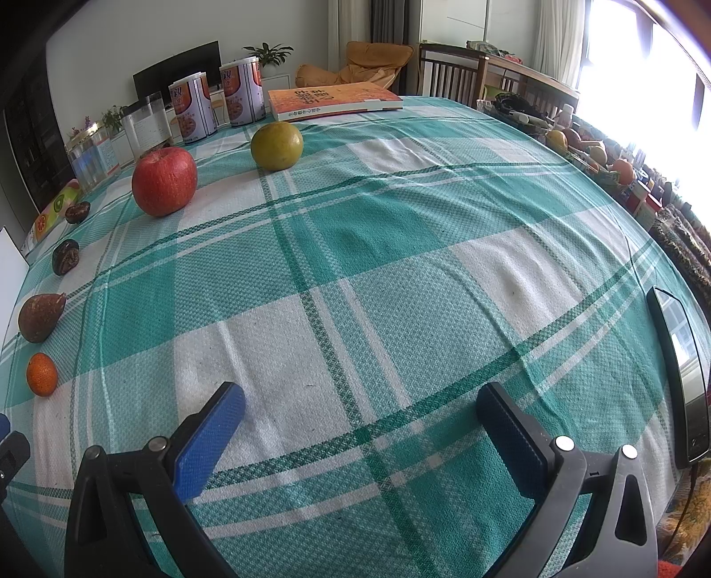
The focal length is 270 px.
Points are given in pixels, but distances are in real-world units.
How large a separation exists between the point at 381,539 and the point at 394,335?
9.1cm

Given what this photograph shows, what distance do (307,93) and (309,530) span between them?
540 millimetres

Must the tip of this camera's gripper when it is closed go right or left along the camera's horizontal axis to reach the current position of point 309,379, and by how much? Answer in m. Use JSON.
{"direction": "left", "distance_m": 0.023}

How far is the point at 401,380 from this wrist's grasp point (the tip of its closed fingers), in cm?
2.3

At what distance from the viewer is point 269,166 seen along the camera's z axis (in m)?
0.215

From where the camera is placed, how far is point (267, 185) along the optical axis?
0.210m

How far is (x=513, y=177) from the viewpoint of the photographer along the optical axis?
232mm

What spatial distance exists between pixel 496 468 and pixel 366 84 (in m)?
0.581

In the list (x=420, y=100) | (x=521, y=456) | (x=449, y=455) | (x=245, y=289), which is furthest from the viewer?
(x=420, y=100)

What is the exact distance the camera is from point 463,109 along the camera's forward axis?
41.5cm

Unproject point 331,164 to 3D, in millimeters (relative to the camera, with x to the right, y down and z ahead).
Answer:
(-26, -130, 228)

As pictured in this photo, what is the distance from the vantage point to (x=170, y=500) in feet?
0.133

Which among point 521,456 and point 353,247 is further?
point 353,247

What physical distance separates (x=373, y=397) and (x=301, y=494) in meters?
0.051

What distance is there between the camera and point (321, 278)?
0.484ft

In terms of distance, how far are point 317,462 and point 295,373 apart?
0.040 meters

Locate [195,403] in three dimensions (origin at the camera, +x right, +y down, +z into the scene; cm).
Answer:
(-7.5, 4.5, 10.3)

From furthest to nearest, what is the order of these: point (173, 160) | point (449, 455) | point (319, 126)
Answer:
point (319, 126), point (173, 160), point (449, 455)

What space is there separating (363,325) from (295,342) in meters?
0.033

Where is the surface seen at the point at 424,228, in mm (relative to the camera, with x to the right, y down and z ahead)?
(43, -51, 173)

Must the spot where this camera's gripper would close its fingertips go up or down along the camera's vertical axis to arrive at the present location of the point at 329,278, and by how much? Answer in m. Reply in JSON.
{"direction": "up", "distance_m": 0.051}

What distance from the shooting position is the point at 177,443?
0.204 ft

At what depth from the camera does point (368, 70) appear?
1.344m

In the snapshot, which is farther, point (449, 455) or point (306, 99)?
point (306, 99)

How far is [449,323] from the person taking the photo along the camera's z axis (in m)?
0.130

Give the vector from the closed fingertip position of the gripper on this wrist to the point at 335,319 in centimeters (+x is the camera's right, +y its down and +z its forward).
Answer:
(-1.3, -3.0, 0.4)
